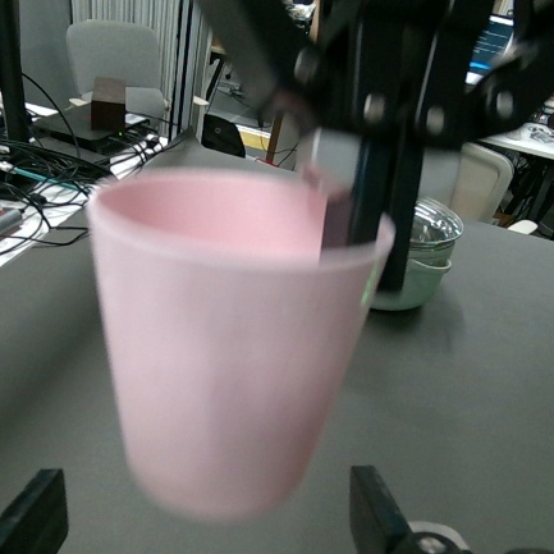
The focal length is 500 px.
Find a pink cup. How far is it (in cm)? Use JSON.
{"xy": [232, 320], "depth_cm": 15.8}
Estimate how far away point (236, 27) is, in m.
0.175
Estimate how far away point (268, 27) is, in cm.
17.2
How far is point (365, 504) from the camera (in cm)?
13.0
